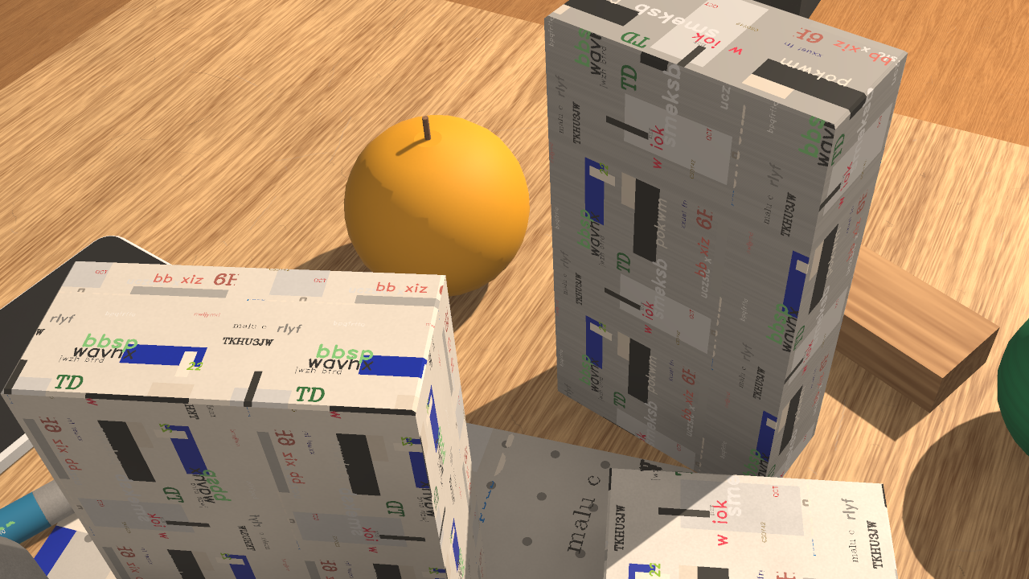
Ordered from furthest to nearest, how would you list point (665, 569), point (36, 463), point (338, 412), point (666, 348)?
1. point (36, 463)
2. point (666, 348)
3. point (665, 569)
4. point (338, 412)

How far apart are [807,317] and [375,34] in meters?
0.373

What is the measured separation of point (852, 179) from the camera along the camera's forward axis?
291 mm

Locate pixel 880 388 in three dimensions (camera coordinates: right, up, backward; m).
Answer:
(0.142, -0.039, -0.414)

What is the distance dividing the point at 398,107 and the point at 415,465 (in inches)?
14.30

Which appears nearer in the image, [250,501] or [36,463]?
[250,501]

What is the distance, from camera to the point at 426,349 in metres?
0.224

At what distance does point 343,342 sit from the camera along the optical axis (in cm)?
22.7

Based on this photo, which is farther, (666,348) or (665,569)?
(666,348)

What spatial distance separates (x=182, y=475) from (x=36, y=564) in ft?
0.277

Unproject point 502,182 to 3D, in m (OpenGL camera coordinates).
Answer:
(-0.005, 0.043, -0.423)

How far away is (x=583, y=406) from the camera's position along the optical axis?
1.362 ft

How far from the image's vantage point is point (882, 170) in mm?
505

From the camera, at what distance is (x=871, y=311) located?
0.414 m

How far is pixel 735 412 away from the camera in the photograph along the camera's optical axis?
0.353 m

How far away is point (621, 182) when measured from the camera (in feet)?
1.055

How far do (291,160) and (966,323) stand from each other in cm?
32.1
